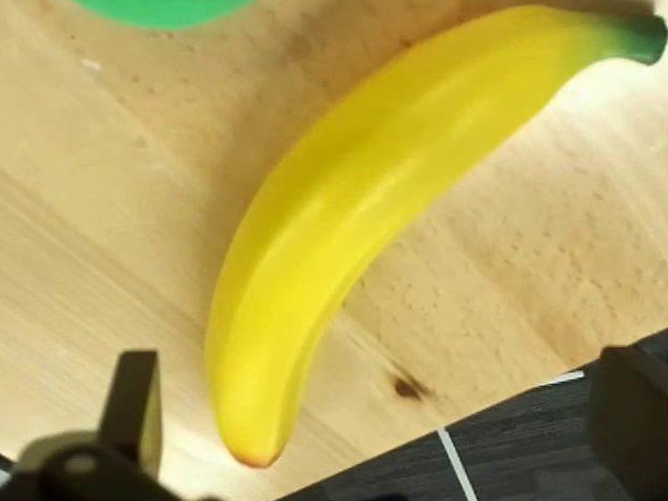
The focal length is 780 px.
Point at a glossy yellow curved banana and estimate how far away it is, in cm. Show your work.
Position in the image: (336, 205)
Edge pixels: (207, 383), (562, 10)
Apparent size = √((562 - 207)² + (383 - 10)²) = 515 px
True size ≈ 13.6 cm
Distance from the camera = focal length × true size / apparent size = 780 × 13.6 / 515 = 20.6 cm
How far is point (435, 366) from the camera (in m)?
0.265
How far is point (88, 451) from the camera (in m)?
0.112
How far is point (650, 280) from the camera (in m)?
0.230
